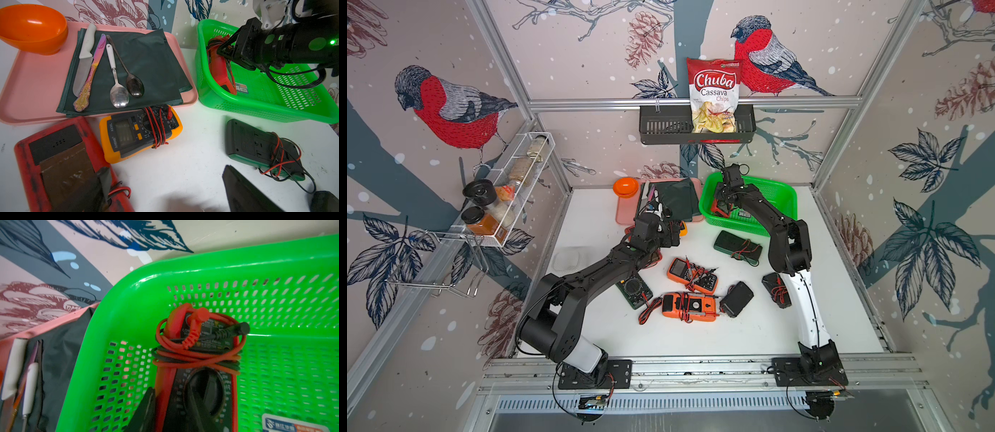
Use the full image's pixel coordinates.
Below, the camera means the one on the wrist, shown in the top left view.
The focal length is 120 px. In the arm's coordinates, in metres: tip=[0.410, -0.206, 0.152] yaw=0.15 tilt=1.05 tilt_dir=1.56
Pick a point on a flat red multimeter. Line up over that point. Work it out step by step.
Flat red multimeter: pixel (55, 155)
Where the gripper would land: (146, 178)
Error right in the picture ≈ -0.129 m
Error up in the picture ≈ 0.023 m
Picture right, in the arm's axes = (cos(yaw), sin(yaw)) = (cos(0.15), sin(0.15)) = (0.989, 0.149)
Picture up, in the arm's axes = (-sin(yaw), cos(yaw)) = (-0.149, 0.989)
Move = error right × picture right + error up × picture up = -0.129 × (0.989, 0.149) + 0.023 × (-0.149, 0.989) = (-0.131, 0.004) m
Goal = tip + move = (0.410, -0.206) + (-0.131, 0.004) = (0.279, -0.202) m
Length of the move = √((-0.131)² + 0.004²) = 0.131 m
Lined up to begin with (within 0.02 m)? 0.131 ≥ 0.02, so no
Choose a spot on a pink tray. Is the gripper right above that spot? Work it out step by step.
Pink tray: pixel (36, 77)
Where the gripper would land: (146, 178)
Error right in the picture ≈ -0.235 m
Error up in the picture ≈ 0.162 m
Picture right, in the arm's axes = (cos(yaw), sin(yaw)) = (cos(0.15), sin(0.15)) = (0.989, 0.149)
Picture up, in the arm's axes = (-sin(yaw), cos(yaw)) = (-0.149, 0.989)
Move = error right × picture right + error up × picture up = -0.235 × (0.989, 0.149) + 0.162 × (-0.149, 0.989) = (-0.257, 0.125) m
Goal = tip + move = (0.410, -0.206) + (-0.257, 0.125) = (0.153, -0.081) m
Length of the move = √((-0.257)² + 0.125²) = 0.286 m
Lined up (within 0.02 m)? 0.286 ≥ 0.02, so no
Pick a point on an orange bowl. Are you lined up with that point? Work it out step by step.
Orange bowl: pixel (33, 27)
Where the gripper would land: (146, 178)
Error right in the picture ≈ -0.272 m
Error up in the picture ≈ 0.260 m
Picture right, in the arm's axes = (cos(yaw), sin(yaw)) = (cos(0.15), sin(0.15)) = (0.989, 0.149)
Picture up, in the arm's axes = (-sin(yaw), cos(yaw)) = (-0.149, 0.989)
Move = error right × picture right + error up × picture up = -0.272 × (0.989, 0.149) + 0.260 × (-0.149, 0.989) = (-0.308, 0.217) m
Goal = tip + move = (0.410, -0.206) + (-0.308, 0.217) = (0.102, 0.011) m
Length of the move = √((-0.308)² + 0.217²) = 0.377 m
Lined up (within 0.02 m)? 0.377 ≥ 0.02, so no
